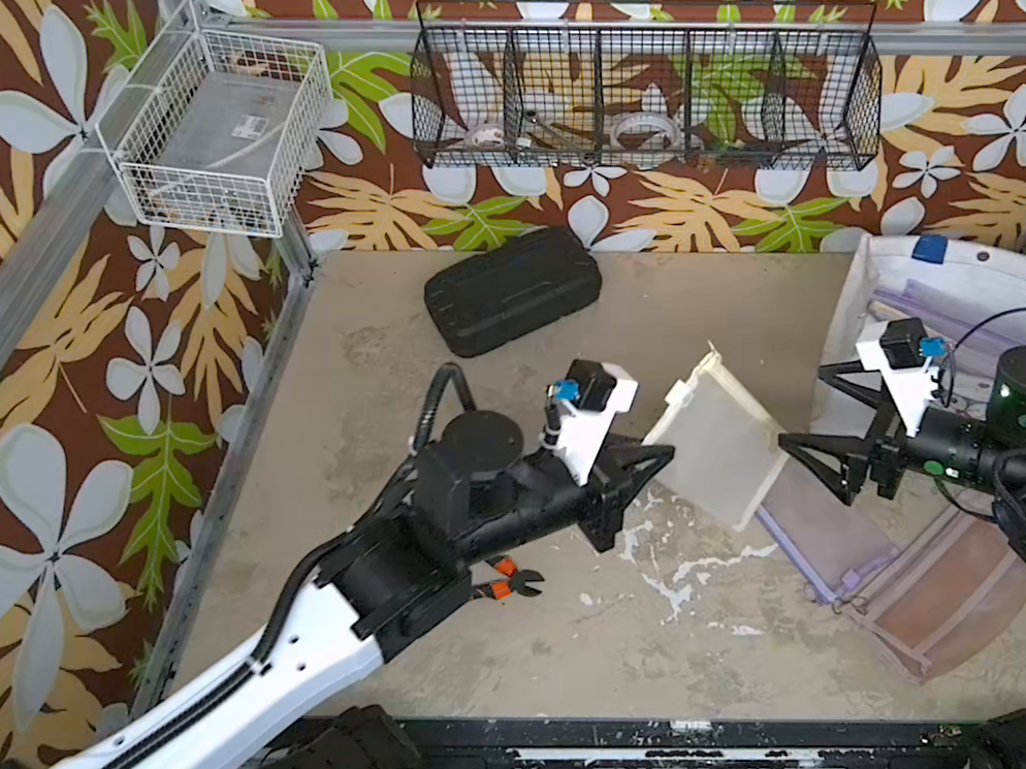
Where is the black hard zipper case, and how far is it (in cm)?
(552, 269), 114.6 cm
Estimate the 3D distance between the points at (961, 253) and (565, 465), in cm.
61.5
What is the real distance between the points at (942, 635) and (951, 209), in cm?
66.9
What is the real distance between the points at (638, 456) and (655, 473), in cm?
4.2
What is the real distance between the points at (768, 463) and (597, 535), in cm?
42.6
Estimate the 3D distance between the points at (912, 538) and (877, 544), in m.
0.045
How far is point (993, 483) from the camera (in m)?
0.595
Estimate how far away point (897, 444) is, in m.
0.597
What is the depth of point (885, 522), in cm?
95.2
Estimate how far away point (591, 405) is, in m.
0.567
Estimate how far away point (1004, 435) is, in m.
0.567
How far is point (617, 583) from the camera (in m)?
0.898
